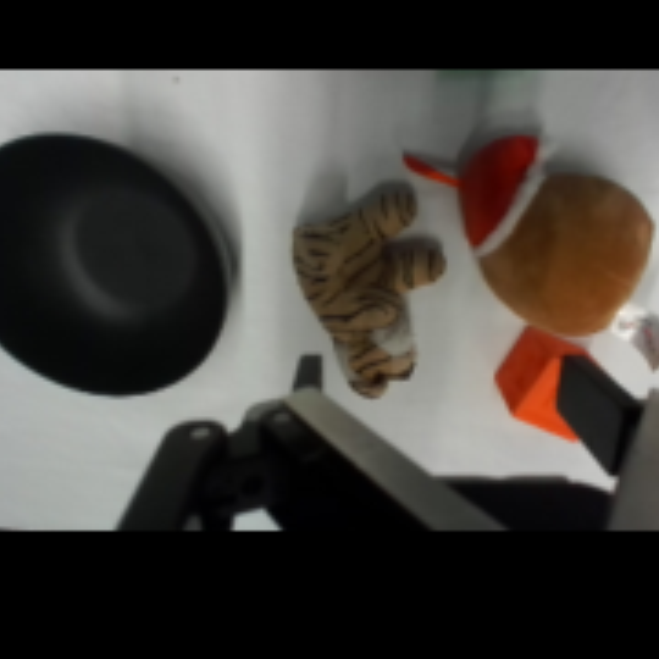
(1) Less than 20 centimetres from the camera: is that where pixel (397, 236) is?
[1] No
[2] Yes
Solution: [1] No
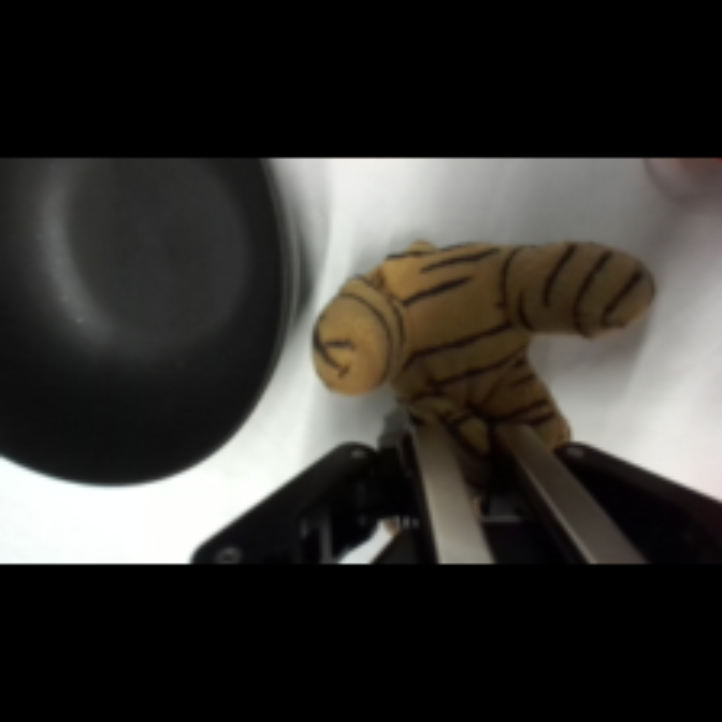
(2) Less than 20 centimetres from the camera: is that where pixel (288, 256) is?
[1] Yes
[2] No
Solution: [1] Yes
